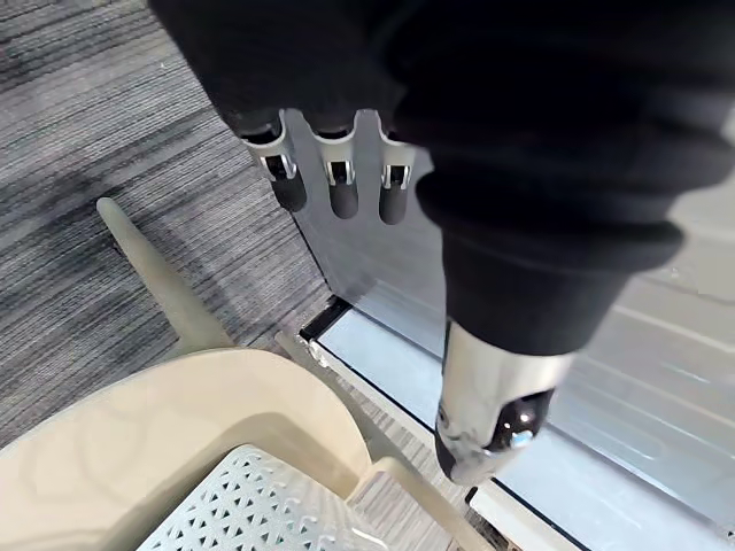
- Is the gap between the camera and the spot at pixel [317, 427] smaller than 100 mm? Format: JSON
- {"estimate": false}
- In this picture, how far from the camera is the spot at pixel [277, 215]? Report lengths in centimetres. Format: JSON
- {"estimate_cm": 66.7}
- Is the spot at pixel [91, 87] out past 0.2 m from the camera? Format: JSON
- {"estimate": true}
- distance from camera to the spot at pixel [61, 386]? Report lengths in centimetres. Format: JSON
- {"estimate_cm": 51.4}
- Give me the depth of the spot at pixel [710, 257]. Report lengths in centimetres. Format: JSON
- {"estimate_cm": 18.4}
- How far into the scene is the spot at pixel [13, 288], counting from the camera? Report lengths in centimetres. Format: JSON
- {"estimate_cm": 44.3}
